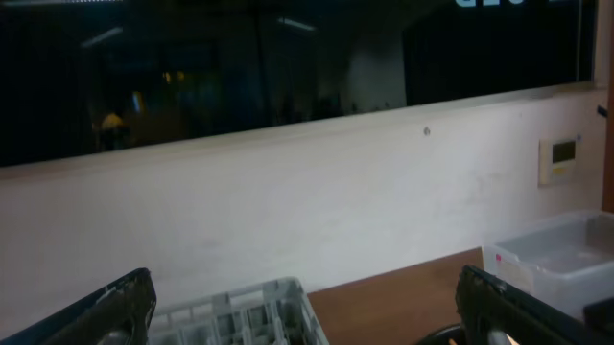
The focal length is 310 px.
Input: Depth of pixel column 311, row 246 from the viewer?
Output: 71.1 centimetres.
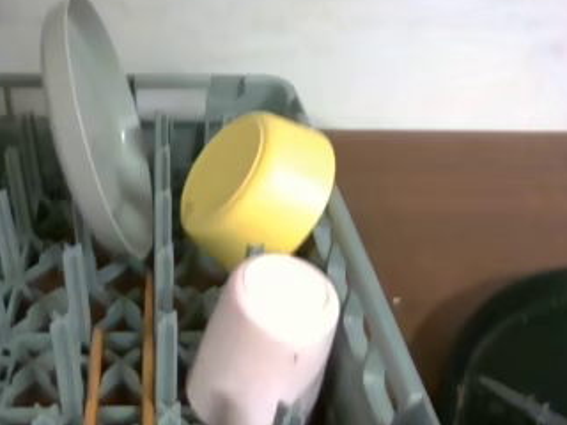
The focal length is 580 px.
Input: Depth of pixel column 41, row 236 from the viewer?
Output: 43.3 centimetres.
